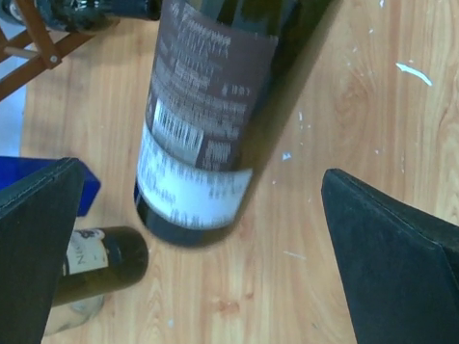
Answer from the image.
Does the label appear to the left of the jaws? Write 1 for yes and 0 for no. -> 1
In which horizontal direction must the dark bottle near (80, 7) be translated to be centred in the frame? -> right
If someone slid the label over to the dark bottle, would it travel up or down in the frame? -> up
